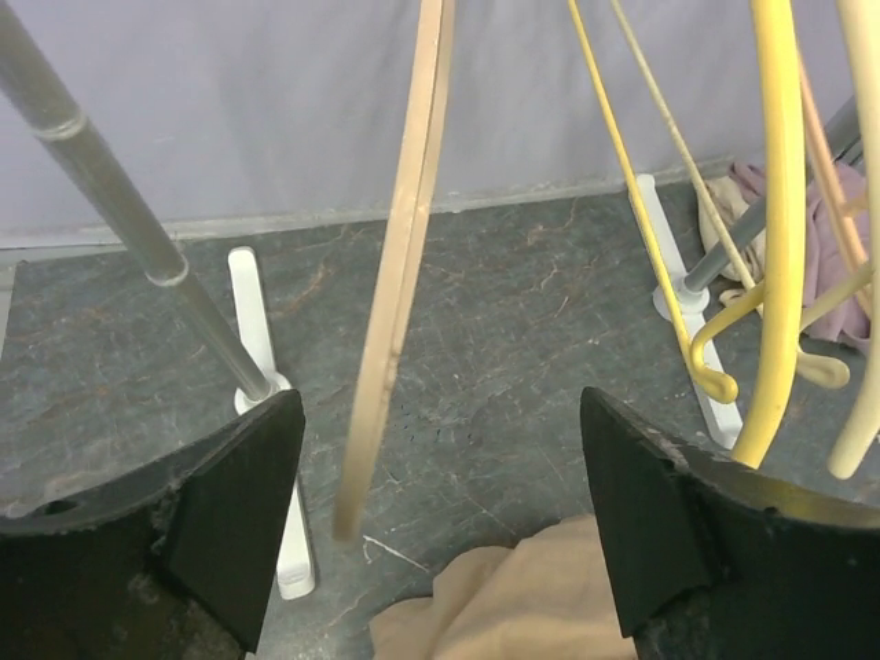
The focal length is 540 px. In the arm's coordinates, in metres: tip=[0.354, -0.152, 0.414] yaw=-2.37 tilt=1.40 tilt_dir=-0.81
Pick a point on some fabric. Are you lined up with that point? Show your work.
Fabric: at (536, 598)
Spot straight below the gripper: (410, 561)
Error right in the picture ≈ 0.082 m
Error up in the picture ≈ -0.038 m
Picture right, in the arm's axes = (cos(yaw), sin(yaw)) = (cos(-2.37), sin(-2.37)) = (-0.717, -0.697)
Picture up, in the arm's axes = (-sin(yaw), cos(yaw)) = (0.697, -0.717)
Move = error right · picture right + error up · picture up = 0.082 · (-0.717, -0.697) + (-0.038) · (0.697, -0.717) = (-0.085, -0.030) m
New position = tip + move = (0.354, -0.152) + (-0.085, -0.030) = (0.269, -0.182) m
Length of the move = √((-0.085)² + (-0.030)²) = 0.090 m
Lined up (within 0.02 m)? 0.090 ≥ 0.02, so no
